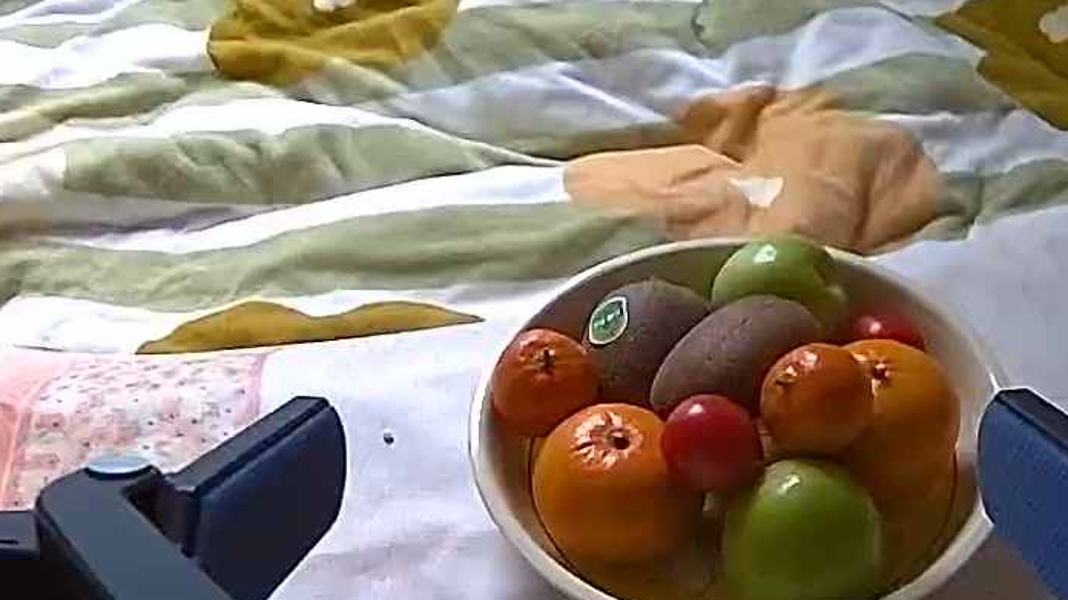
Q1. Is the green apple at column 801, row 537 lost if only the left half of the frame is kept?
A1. Yes.

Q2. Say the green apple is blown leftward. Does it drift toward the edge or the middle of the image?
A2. The middle.

